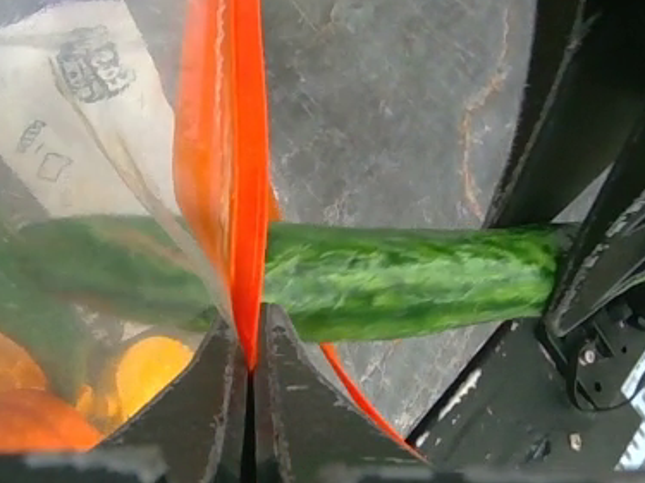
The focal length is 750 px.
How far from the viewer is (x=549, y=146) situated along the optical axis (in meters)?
0.23

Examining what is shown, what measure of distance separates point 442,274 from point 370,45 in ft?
1.01

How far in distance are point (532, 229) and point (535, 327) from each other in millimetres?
272

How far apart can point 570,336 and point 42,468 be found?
488mm

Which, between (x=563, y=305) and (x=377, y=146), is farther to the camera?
(x=377, y=146)

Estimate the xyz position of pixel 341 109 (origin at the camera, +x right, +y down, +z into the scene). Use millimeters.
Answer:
(10, -80, 450)

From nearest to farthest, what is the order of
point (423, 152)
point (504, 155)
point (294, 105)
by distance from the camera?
point (294, 105) < point (423, 152) < point (504, 155)

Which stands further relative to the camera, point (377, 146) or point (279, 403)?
point (377, 146)

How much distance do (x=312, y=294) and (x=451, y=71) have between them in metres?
0.37

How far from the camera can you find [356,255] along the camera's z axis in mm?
186

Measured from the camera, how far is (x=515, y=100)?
0.54 meters

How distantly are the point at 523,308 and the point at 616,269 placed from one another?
1.16 inches

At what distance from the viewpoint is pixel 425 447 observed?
1.361ft

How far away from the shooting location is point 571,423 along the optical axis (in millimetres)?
476

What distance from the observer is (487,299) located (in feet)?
0.69

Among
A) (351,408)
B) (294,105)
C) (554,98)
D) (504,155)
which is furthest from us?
(504,155)

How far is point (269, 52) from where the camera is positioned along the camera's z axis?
432 mm

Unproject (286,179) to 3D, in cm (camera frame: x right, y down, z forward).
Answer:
(-2.1, -3.5, 41.6)

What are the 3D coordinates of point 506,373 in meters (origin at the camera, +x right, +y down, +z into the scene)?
(0.110, 0.080, 0.461)

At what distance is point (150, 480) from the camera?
0.112ft

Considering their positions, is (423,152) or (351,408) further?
(423,152)

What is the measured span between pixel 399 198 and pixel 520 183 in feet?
0.74

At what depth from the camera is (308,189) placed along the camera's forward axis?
42.1 centimetres
